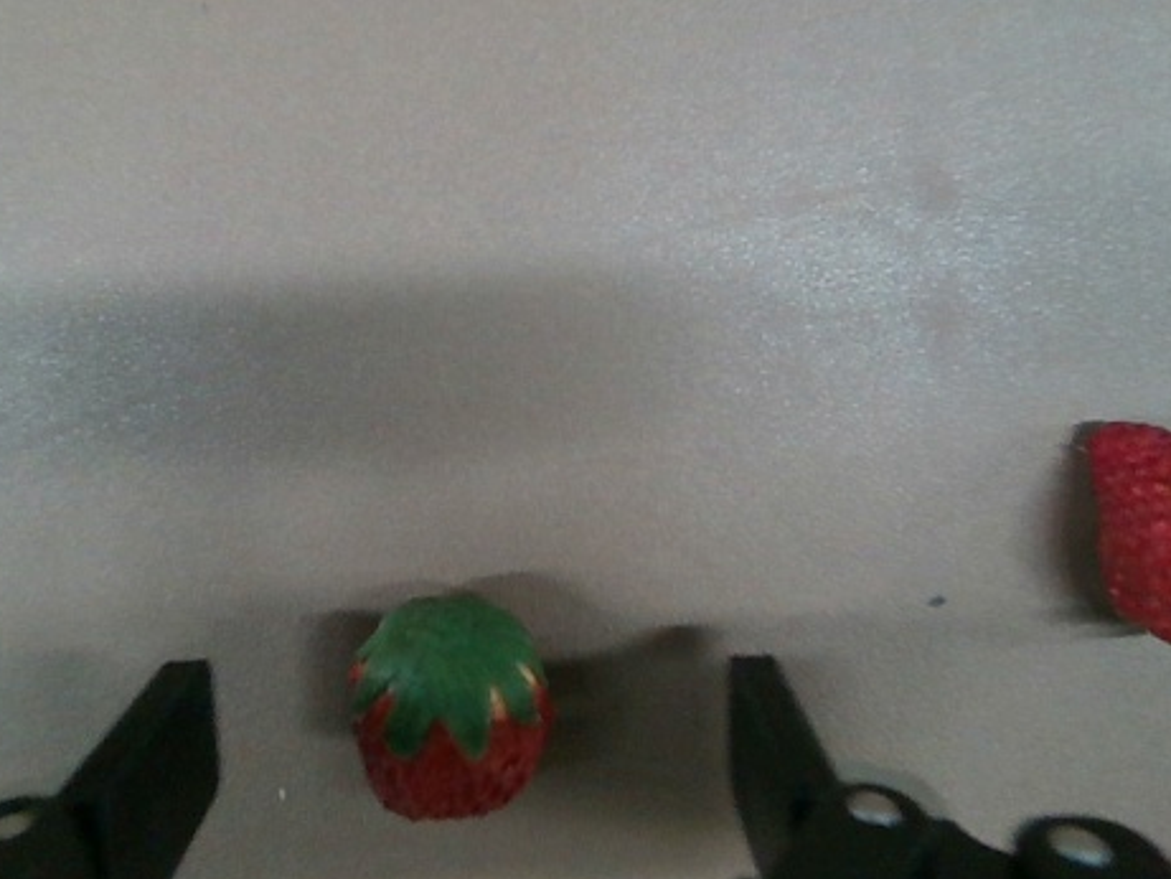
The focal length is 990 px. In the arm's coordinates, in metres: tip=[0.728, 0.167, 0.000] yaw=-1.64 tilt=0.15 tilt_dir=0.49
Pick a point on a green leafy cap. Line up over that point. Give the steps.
Green leafy cap: at (448, 654)
Spot straight below the gripper: (472, 684)
Offset right in the image ≈ -0.002 m
Offset up in the image ≈ 0.010 m
Image right, in the arm's axes = (cos(yaw), sin(yaw)) = (cos(-1.64), sin(-1.64)) = (-0.069, -0.998)
Image up, in the arm's axes = (-sin(yaw), cos(yaw)) = (0.998, -0.069)
Move = offset right * image right + offset up * image up = -0.002 * (-0.069, -0.998) + 0.010 * (0.998, -0.069) = (0.010, 0.001) m
Target = tip + move = (0.728, 0.167) + (0.010, 0.001) = (0.738, 0.168) m
Length of the move = sqrt(0.010^2 + 0.001^2) = 0.010 m
Lined up already (within 0.02 m)? 0.010 < 0.02, so yes
